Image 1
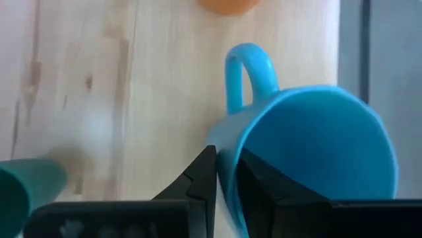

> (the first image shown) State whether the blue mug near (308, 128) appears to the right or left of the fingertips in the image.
right
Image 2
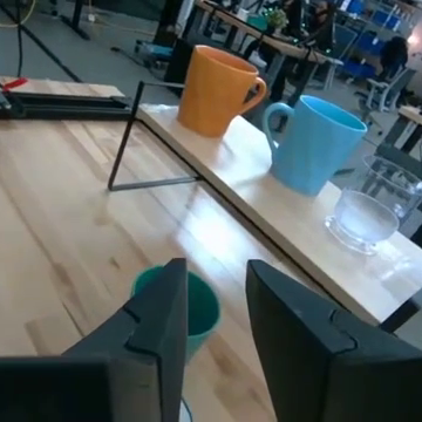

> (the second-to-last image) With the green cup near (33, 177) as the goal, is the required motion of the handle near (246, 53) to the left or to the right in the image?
left
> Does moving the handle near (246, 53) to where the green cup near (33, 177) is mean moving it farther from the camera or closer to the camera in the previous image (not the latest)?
farther
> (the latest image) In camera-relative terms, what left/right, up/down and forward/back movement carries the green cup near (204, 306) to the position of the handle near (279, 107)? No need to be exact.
right by 93 millimeters, up by 209 millimeters and forward by 106 millimeters
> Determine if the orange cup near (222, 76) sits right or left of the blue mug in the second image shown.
left
